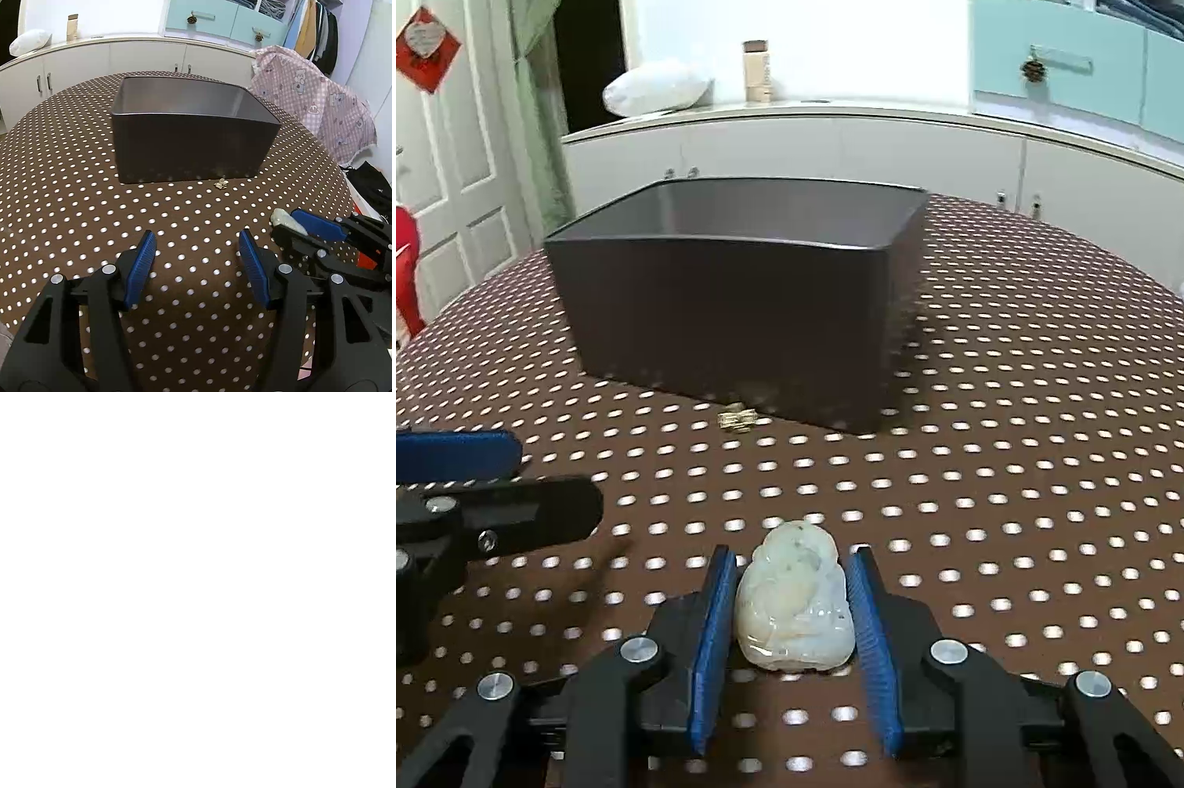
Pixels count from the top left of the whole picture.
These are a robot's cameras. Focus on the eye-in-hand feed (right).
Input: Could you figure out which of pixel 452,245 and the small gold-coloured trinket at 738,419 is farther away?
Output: pixel 452,245
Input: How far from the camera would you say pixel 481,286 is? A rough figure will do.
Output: 34 cm
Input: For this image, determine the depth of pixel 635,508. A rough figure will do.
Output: 15 cm
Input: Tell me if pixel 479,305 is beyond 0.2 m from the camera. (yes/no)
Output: yes
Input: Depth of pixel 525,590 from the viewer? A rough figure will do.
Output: 12 cm
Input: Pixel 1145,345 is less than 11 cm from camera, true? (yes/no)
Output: no
